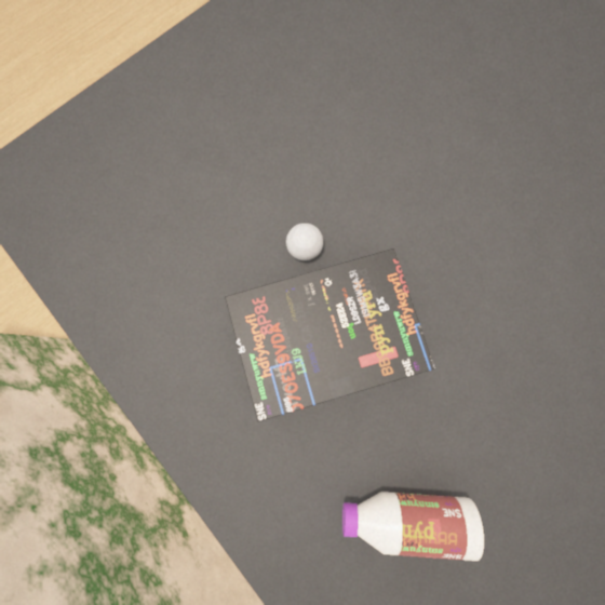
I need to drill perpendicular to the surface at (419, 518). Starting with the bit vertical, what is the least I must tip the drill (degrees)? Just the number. 33
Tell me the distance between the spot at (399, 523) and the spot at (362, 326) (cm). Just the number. 19
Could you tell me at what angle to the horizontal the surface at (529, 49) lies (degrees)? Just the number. 0
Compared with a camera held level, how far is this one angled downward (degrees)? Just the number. 81
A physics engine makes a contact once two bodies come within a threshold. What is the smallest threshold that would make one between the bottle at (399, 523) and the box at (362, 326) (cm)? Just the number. 11
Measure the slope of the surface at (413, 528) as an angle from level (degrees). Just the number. 13
